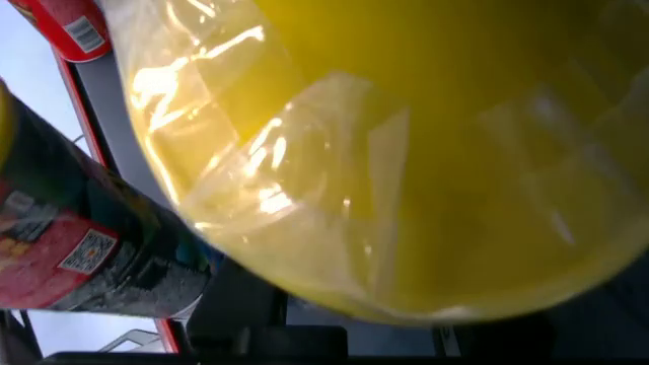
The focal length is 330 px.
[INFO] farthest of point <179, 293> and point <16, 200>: point <179, 293>
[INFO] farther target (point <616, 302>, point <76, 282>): point <616, 302>
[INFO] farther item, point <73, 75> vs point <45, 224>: point <73, 75>
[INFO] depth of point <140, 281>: 15.0cm
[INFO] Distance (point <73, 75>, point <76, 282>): 34.0cm
